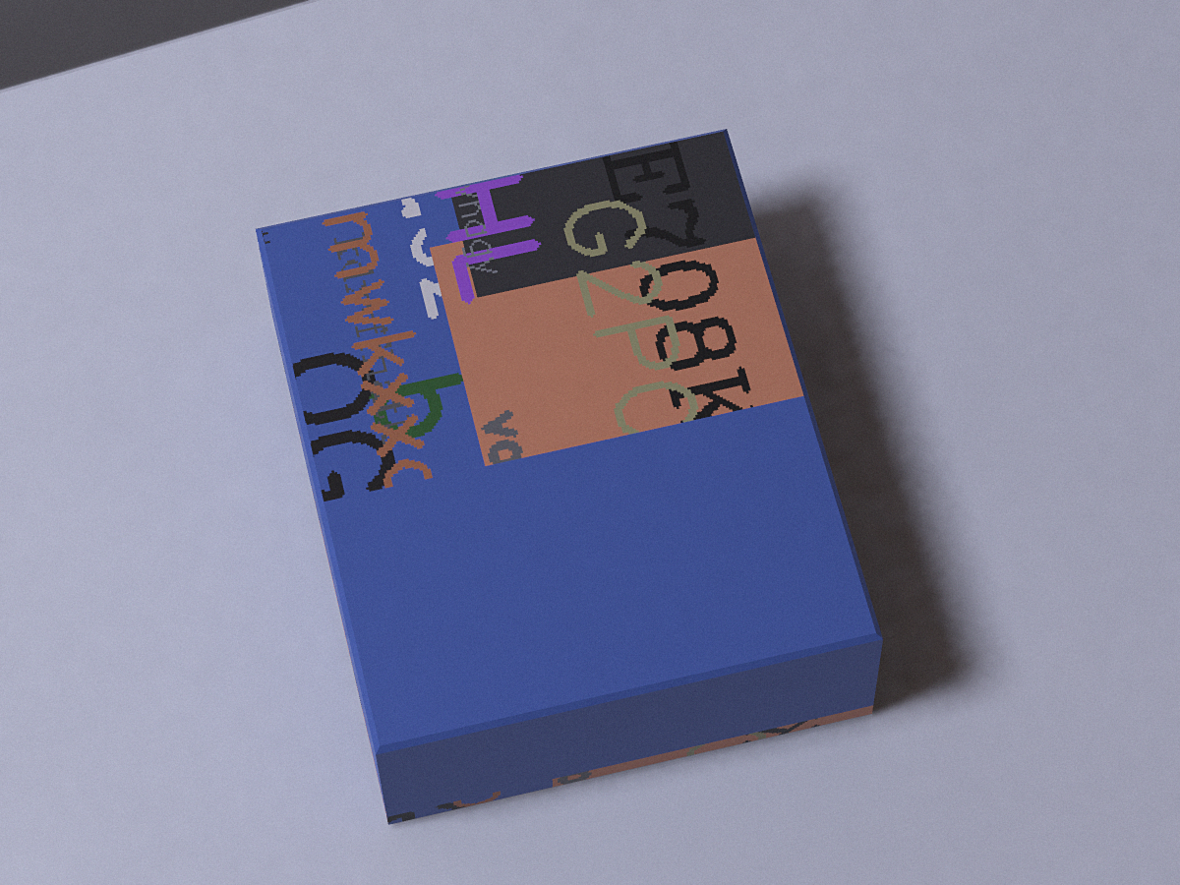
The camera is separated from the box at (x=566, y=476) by 48.9 cm.
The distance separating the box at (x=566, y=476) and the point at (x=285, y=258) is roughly 5.4 cm.
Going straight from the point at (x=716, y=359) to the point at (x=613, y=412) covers 1.7 cm.
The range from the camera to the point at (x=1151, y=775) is 49.7 cm.
